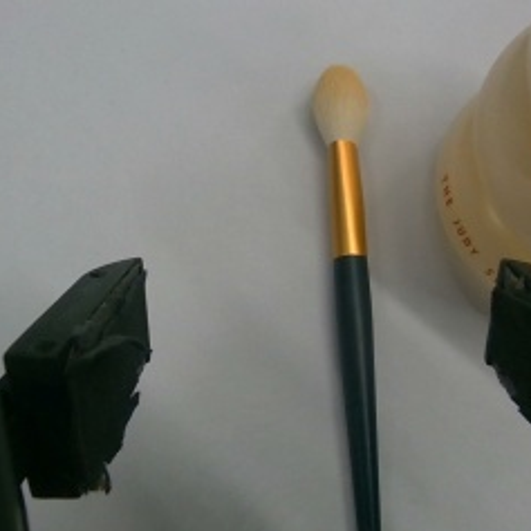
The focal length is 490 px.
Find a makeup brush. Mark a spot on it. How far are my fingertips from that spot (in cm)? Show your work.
Where the fingertips would meet: at (310, 296), depth: about 11.2 cm
Makeup brush: at (341, 97), depth: about 19.2 cm
Ahead = object depth - fingertip depth = 19.2 - 11.2 = 8.0 cm
Right of the fingertips: about 1.9 cm
Down from the fingertips: about -7.4 cm
Distance = sqrt(ahead^2 + right^2 + down^2) = sqrt(8.0^2 + 1.9^2 + (-7.4)^2) = 11.1 cm
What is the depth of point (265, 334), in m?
0.18
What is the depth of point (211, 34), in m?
0.21
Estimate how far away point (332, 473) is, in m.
0.17
